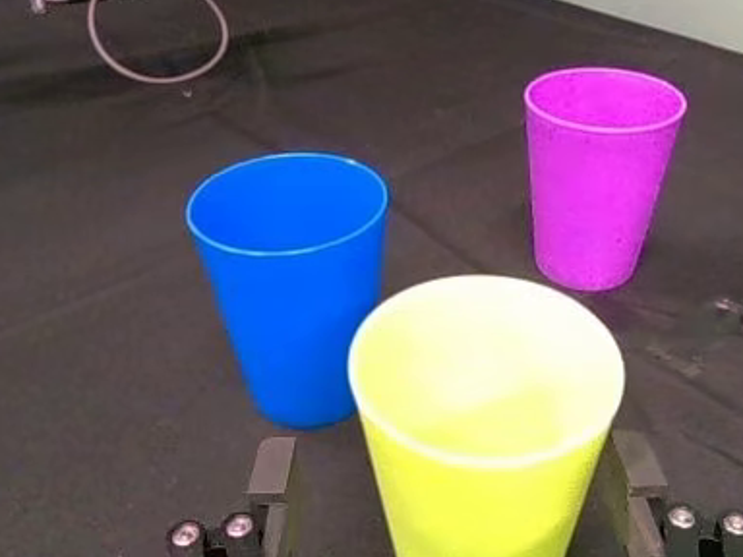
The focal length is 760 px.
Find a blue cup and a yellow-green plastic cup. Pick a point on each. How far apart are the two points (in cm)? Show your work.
Blue cup: at (287, 225), depth ≈ 28.0 cm
Yellow-green plastic cup: at (484, 378), depth ≈ 20.8 cm
Offset across the image ≈ 7.7 cm
Depth offset = 28.0 - 20.8 = 7.2 cm
Straight-line distance = sqrt(offset across the image^2 + depth offset^2) = sqrt(7.7^2 + 7.2^2) = 10.5 cm
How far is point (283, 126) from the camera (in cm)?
48.2
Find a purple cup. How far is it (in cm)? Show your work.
Pixel: (593, 223)
Edge pixels: (605, 68), (605, 289)
Span in pixels = 289 - 68 = 221 px
True span ≈ 9.6 cm
Distance from the camera = focal length * true span / span in pixels = 760 * 9.6 / 221 = 33.0 cm
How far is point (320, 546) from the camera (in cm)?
22.8
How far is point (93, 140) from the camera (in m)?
0.472
